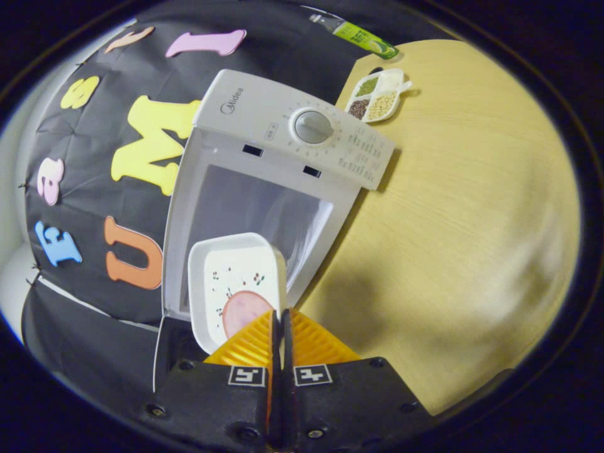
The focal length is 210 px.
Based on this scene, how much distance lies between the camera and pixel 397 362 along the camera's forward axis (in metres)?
0.152

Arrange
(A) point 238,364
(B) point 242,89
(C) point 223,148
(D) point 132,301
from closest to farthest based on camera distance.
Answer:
(A) point 238,364 → (B) point 242,89 → (C) point 223,148 → (D) point 132,301

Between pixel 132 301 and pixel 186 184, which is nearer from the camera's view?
pixel 186 184

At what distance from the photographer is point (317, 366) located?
63mm

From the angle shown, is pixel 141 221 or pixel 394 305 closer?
pixel 394 305

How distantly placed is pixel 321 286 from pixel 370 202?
0.564 ft

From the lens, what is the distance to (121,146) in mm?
420

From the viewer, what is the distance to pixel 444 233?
16.8cm

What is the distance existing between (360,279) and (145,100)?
82.4cm

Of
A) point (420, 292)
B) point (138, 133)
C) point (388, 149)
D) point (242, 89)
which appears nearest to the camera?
point (242, 89)

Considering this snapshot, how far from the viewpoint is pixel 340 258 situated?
30.7 cm

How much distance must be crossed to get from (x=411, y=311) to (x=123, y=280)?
975 mm

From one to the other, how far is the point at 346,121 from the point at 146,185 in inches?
24.93

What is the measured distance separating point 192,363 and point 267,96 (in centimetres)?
23.4

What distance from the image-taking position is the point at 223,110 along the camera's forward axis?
0.152 meters

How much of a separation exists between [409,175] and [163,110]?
2.296 ft

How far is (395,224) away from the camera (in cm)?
23.2

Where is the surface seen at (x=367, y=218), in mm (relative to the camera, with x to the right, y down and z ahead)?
(95, -14, 278)

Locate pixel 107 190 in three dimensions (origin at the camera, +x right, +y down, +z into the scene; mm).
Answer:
(-671, -153, 444)

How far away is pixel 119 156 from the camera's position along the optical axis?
1.392 ft

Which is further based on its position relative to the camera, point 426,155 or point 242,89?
point 426,155

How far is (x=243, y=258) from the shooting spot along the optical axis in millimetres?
179

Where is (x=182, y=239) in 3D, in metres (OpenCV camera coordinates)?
(-0.156, 0.019, 0.229)
